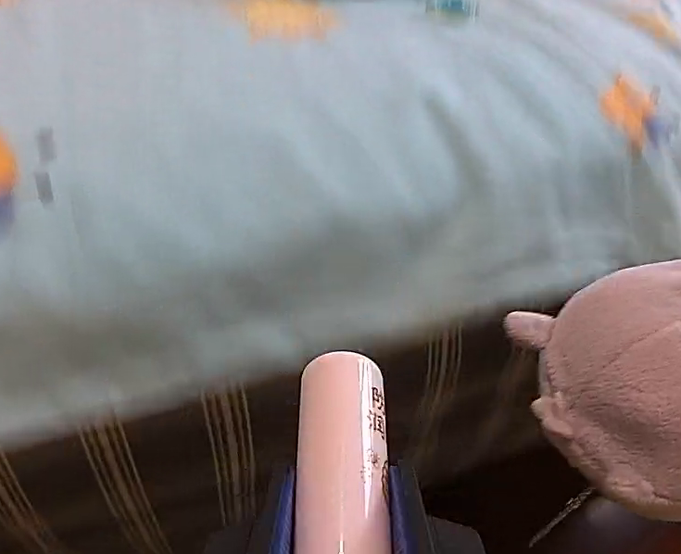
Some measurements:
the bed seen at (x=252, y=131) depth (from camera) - 0.191 m
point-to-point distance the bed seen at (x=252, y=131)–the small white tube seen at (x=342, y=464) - 0.127 m
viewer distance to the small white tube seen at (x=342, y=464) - 0.103 m
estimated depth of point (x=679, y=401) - 0.107 m
